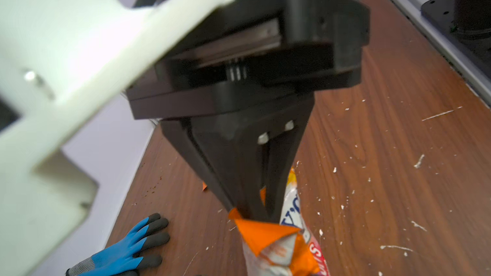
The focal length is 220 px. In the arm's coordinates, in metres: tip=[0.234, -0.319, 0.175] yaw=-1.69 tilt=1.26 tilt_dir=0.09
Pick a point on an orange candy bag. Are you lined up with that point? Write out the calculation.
Orange candy bag: at (276, 274)
Spot straight below the gripper: (255, 275)
Offset right in the image ≈ 0.006 m
Offset up in the image ≈ 0.001 m
Image right, in the arm's axes = (cos(yaw), sin(yaw)) = (cos(-1.69), sin(-1.69)) = (-0.119, -0.993)
Image up, in the arm's axes = (-sin(yaw), cos(yaw)) = (0.993, -0.119)
Move = offset right * image right + offset up * image up = 0.006 * (-0.119, -0.993) + 0.001 * (0.993, -0.119) = (0.000, -0.006) m
New position = tip + move = (0.234, -0.319) + (0.000, -0.006) = (0.234, -0.325) m
Length of the move = sqrt(0.000^2 + (-0.006)^2) = 0.006 m
Lined up (within 0.02 m)? 0.006 < 0.02, so yes
